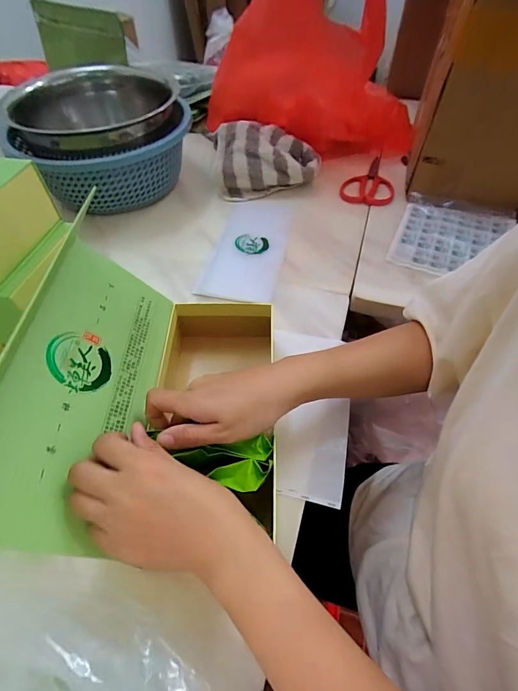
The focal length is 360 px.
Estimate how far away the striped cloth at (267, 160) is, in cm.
67.7
